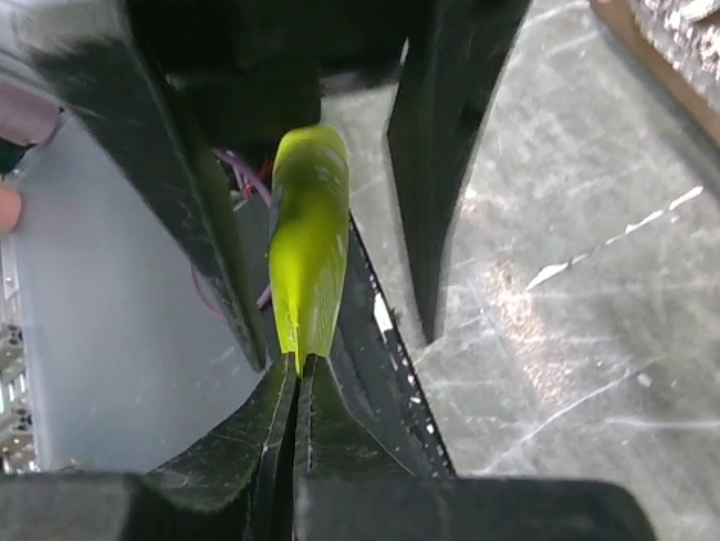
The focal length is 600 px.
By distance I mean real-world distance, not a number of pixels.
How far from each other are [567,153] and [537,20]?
4.22 inches

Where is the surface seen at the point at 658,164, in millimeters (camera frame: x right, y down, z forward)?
(181, -65, 379)

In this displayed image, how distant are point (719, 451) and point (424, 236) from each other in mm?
261

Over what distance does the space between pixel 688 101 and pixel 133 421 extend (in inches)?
21.58

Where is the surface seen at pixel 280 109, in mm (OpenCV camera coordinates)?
(-23, -46, 172)

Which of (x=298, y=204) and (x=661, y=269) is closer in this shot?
(x=298, y=204)

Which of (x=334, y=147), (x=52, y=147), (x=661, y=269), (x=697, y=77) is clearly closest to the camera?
(x=334, y=147)

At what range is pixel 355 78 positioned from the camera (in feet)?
0.567

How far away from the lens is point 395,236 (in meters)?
0.475

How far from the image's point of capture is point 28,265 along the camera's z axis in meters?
0.793

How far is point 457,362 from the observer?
0.423 meters

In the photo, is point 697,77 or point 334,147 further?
point 697,77

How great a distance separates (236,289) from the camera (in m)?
0.173

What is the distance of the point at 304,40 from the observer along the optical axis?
144 mm

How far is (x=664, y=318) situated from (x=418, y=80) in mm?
280

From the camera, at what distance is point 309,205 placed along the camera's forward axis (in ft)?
0.583

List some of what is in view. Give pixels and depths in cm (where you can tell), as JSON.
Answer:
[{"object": "lime-green toothpaste", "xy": [309, 252], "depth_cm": 16.3}, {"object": "brown wooden tray", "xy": [633, 38]}]

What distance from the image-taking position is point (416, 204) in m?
0.164
